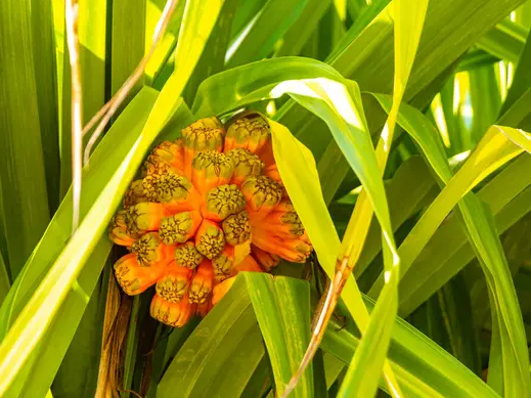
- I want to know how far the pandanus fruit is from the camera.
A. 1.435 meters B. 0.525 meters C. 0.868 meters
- C. 0.868 meters
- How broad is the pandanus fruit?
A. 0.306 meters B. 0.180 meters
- B. 0.180 meters
